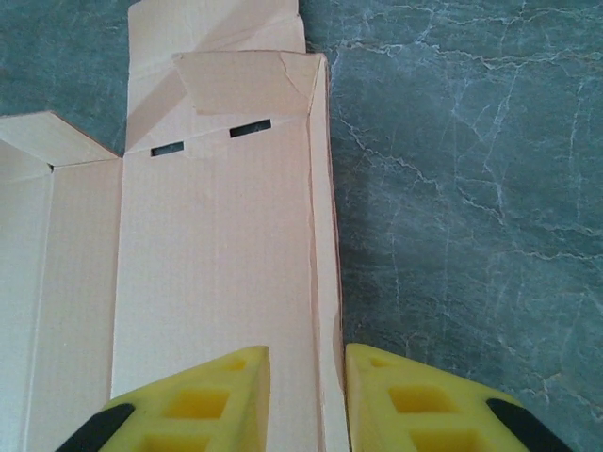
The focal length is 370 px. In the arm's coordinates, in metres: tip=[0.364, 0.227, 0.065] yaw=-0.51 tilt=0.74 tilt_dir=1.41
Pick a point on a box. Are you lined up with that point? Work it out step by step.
Box: pixel (155, 261)
Spot straight below the gripper: (337, 348)
Error right in the picture ≈ -0.082 m
Error up in the picture ≈ 0.033 m
Picture right, in the arm's axes = (cos(yaw), sin(yaw)) = (cos(-0.51), sin(-0.51)) = (0.873, -0.488)
Picture up, in the arm's axes = (-sin(yaw), cos(yaw)) = (0.488, 0.873)
Move = error right · picture right + error up · picture up = -0.082 · (0.873, -0.488) + 0.033 · (0.488, 0.873) = (-0.055, 0.069) m
New position = tip + move = (0.364, 0.227) + (-0.055, 0.069) = (0.309, 0.296) m
Distance to move = √((-0.055)² + 0.069²) = 0.088 m
Lined up (within 0.02 m)? 0.088 ≥ 0.02, so no
